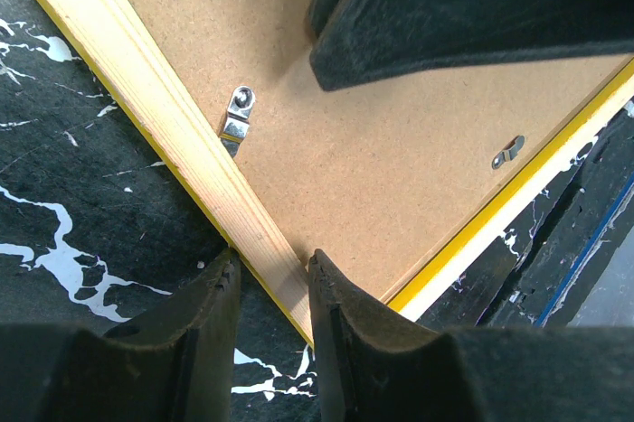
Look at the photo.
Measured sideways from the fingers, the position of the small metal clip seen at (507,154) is 12 centimetres right.
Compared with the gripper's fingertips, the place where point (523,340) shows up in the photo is lower.
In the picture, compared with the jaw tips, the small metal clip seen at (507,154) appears higher.
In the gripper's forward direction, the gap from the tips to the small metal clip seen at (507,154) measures 7 centimetres.
